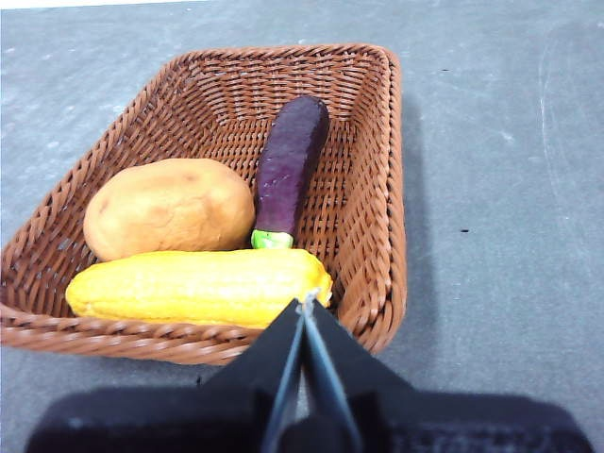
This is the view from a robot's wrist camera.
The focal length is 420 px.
Operator: Can you tell me which is farther away, the surface at (394,197) or the surface at (287,123)?
A: the surface at (394,197)
B: the surface at (287,123)
Robot: B
Operator: How far away does the surface at (363,194) sit from the point where this was shot?
A: 51.2 cm
B: 218.6 cm
C: 24.8 cm
D: 105.8 cm
Robot: C
Operator: Give me the depth of the surface at (555,212).
A: 15.4 cm
B: 28.5 cm
Robot: B
Operator: What's the camera depth reading for the surface at (55,304)?
A: 22.1 cm
B: 43.2 cm
Robot: A
Operator: How far back from the lens is the surface at (226,282)?
A: 67.6 cm
B: 36.8 cm
C: 20.1 cm
D: 10.9 cm
Robot: C
Operator: Judging from the image, how far is the surface at (555,212) from the surface at (394,197)?
A: 14.1 cm
B: 4.0 cm
C: 7.5 cm
Robot: A
Operator: How far off is the surface at (447,312) from whoever took this picture?
A: 38.8 cm
B: 23.8 cm
Robot: B
Operator: what's the real distance the surface at (363,194) to the surface at (226,282)
A: 19.1 cm
B: 4.9 cm
C: 9.6 cm
D: 2.5 cm
Robot: C
